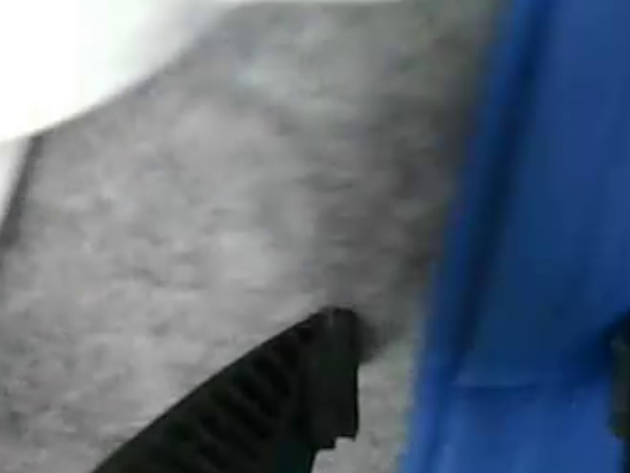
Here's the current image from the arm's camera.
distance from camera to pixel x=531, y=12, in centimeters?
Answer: 7.8 centimeters
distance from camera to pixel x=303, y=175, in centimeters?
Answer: 8.7 centimeters
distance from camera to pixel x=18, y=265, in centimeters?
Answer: 9.7 centimeters
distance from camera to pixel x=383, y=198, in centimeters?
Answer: 8.9 centimeters
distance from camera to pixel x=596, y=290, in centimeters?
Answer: 10.0 centimeters
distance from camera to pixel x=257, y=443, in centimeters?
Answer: 9.8 centimeters
